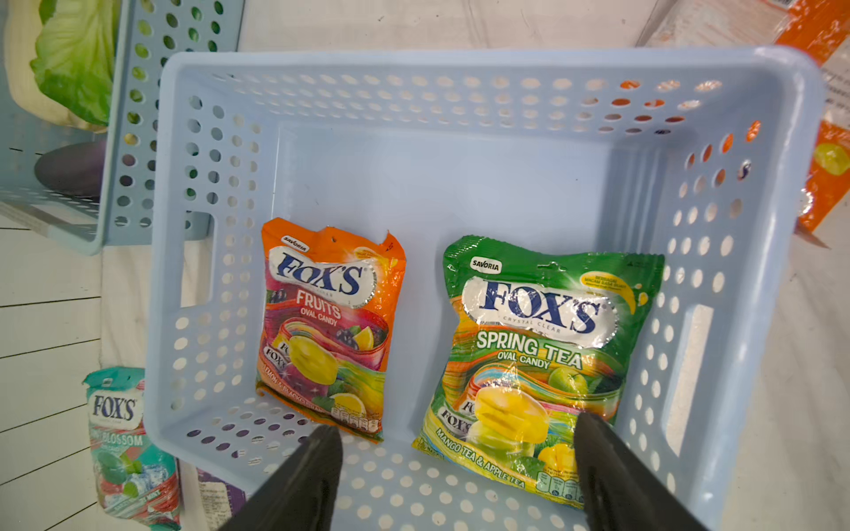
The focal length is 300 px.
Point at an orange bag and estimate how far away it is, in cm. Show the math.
Location: (334, 277)
Edge pixels: (311, 417), (336, 228)
Span in pixels = √((336 − 311)² + (417 − 228)²) = 191 px
Physical span ≈ 14.4 cm
Distance = focal length × physical span / span in pixels = 300 × 14.4 / 191 = 22.6 cm
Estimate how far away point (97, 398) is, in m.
0.32
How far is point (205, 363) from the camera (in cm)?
23.4
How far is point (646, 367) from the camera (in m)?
0.18
